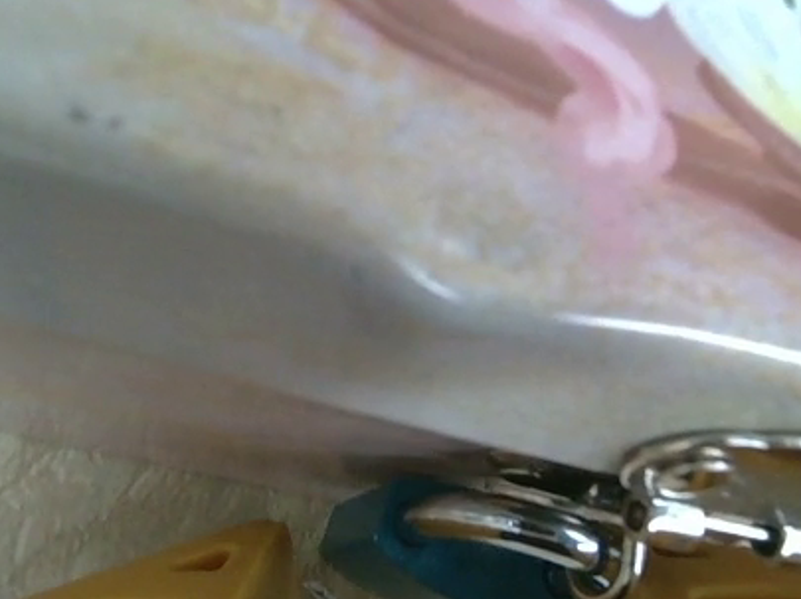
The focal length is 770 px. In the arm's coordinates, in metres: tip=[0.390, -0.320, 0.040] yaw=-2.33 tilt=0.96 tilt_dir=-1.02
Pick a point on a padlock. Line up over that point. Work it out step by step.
Padlock: at (465, 564)
Where the gripper would land: (433, 547)
Offset right in the picture ≈ -0.001 m
Offset up in the picture ≈ -0.004 m
Picture right, in the arm's axes = (cos(yaw), sin(yaw)) = (cos(-2.33), sin(-2.33)) = (-0.688, -0.725)
Picture up, in the arm's axes = (-sin(yaw), cos(yaw)) = (0.725, -0.688)
Move = offset right * picture right + offset up * picture up = -0.001 * (-0.688, -0.725) + (-0.004) * (0.725, -0.688) = (-0.002, 0.003) m
New position = tip + move = (0.390, -0.320) + (-0.002, 0.003) = (0.388, -0.317) m
Distance to move = sqrt((-0.002)^2 + 0.003^2) = 0.004 m
Lined up already (within 0.02 m)? 0.004 < 0.02, so yes
